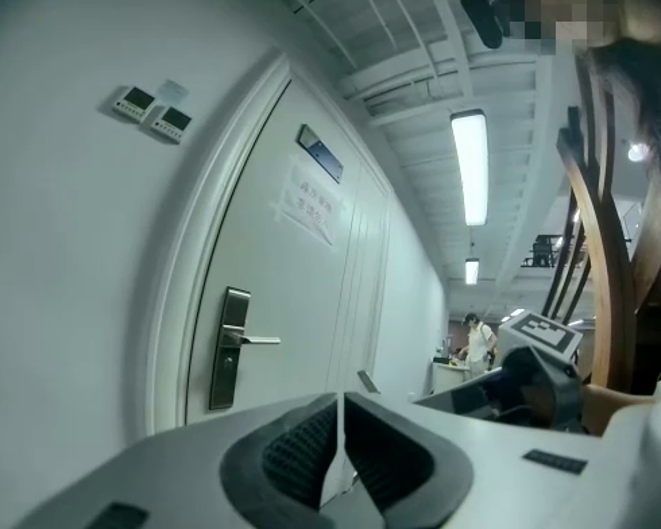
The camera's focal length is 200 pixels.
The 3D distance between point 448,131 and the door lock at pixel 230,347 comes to 170 centimetres.
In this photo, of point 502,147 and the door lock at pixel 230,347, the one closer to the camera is the door lock at pixel 230,347.
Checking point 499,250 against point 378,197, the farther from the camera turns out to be point 499,250.
